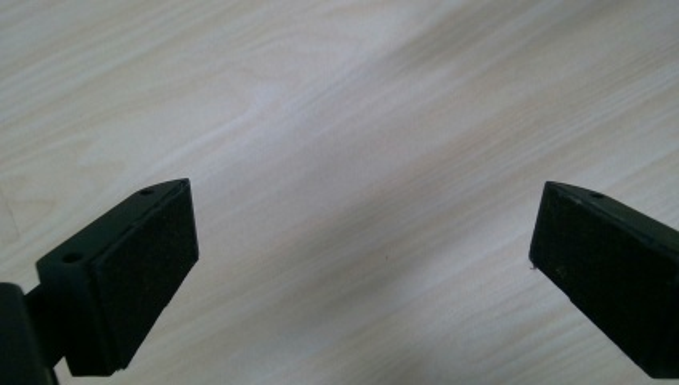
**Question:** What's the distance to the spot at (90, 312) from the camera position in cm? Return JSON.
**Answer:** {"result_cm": 5.8}

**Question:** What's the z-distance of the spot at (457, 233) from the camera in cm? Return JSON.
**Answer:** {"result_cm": 17.2}

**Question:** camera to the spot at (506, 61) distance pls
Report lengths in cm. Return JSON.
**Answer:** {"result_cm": 18.4}

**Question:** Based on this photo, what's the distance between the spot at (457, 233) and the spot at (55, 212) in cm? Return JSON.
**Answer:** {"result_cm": 21.0}

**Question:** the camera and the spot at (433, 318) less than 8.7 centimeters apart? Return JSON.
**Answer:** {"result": false}

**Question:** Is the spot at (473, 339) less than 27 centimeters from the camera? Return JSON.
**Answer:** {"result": true}

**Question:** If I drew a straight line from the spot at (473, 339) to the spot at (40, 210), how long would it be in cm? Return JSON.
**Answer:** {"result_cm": 23.2}

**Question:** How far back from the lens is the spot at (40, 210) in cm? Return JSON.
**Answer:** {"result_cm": 18.4}

